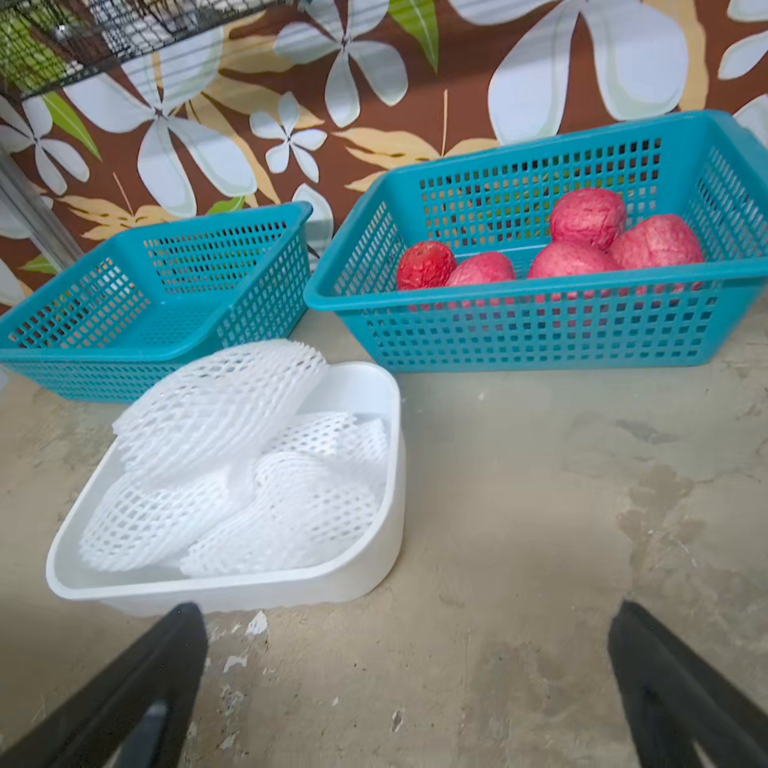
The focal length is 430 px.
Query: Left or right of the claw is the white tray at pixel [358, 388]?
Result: Should be left.
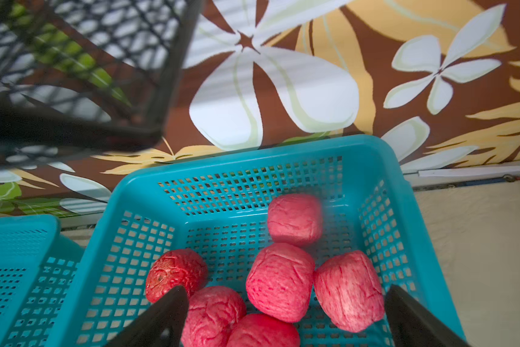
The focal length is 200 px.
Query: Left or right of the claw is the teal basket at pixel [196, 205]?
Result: Should be left.
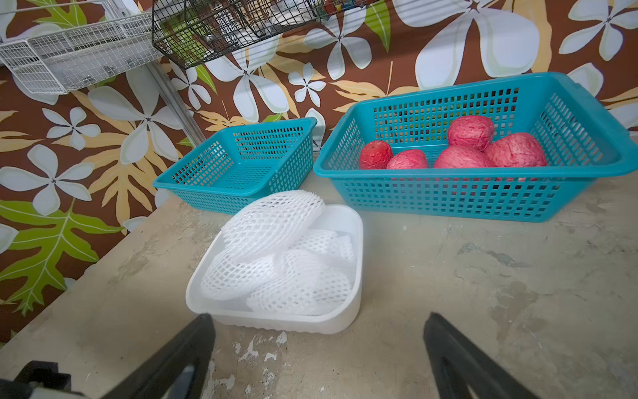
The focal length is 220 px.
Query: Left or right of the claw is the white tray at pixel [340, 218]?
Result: Should be right.
